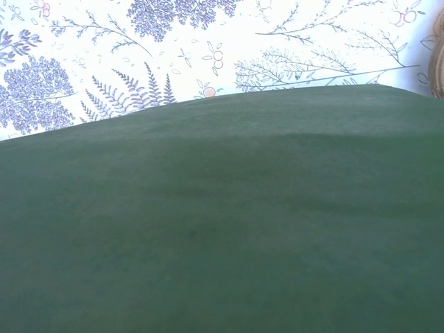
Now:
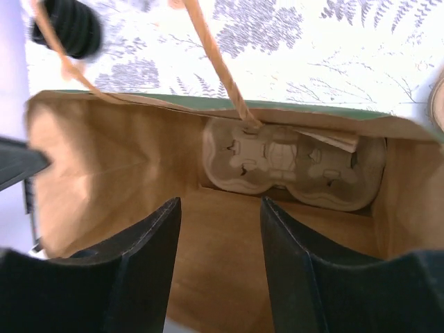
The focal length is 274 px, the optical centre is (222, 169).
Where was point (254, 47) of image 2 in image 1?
[182, 22]
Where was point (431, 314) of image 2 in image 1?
on the gripper
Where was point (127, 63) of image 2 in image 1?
[24, 68]
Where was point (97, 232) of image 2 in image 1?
out of view
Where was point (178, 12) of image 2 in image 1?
out of view
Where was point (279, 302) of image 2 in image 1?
on the gripper
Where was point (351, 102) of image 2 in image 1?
[322, 78]
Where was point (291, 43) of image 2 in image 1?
[231, 8]
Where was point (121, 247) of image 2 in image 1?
on the gripper
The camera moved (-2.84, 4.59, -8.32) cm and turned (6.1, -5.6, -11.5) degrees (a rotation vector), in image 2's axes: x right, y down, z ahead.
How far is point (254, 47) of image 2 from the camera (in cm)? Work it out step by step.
Same point in image 1: (182, 22)
Lens distortion: small
With the camera's turn undone = (182, 22) rotated by (-6.1, 5.6, 11.5) degrees = (236, 56)
Shift in x = 236 − 254 = -18 px
Pixels from centre = 236 − 222 = 14 px
Depth = (focal length × move right − pixels from centre × move ahead) / shift = (274 × (-2.84) − 14 × (-8.32)) / (-18) = (-778.16 − (-116.48)) / (-18) = -661.68 / (-18) = 36.8 cm
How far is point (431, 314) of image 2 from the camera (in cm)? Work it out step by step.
Same point in image 1: it moves with the camera, so can't triangulate
Depth ≈ 3.2 cm
